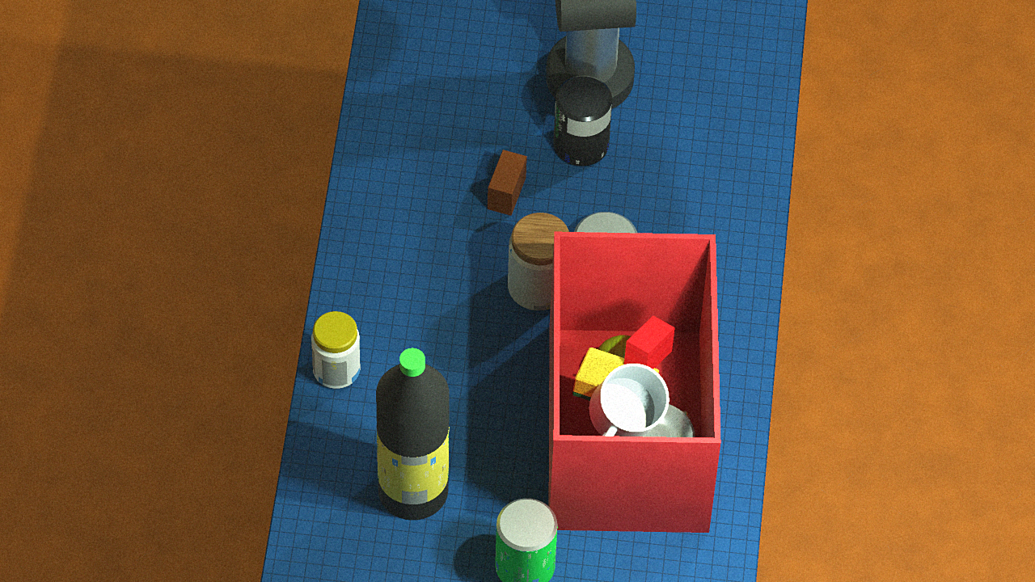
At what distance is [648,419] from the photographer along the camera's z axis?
462.3 centimetres

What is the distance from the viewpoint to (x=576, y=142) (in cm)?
493.8

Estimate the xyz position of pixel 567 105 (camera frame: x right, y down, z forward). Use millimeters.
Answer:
(65, -242, 4905)

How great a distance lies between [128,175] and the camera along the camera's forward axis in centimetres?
590.4

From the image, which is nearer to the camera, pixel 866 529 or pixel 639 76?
pixel 639 76

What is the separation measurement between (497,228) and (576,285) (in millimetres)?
216

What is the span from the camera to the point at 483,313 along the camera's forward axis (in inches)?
191.30

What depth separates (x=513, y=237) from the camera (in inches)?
188.18

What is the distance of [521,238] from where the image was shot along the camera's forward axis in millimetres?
4778

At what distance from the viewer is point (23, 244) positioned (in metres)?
5.83

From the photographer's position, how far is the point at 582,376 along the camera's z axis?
464.7cm

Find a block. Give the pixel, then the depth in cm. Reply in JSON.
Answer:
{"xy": [507, 183], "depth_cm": 490.8}

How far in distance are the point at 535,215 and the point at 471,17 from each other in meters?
0.43

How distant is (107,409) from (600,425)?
4.270 ft

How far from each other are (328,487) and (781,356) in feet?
4.02

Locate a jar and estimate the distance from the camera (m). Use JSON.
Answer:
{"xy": [533, 259], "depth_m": 4.764}

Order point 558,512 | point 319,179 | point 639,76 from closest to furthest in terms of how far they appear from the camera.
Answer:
point 558,512 < point 639,76 < point 319,179

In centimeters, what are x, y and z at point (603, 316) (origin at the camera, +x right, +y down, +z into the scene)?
(11.0, 3.3, 481.6)

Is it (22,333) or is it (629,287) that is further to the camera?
(22,333)
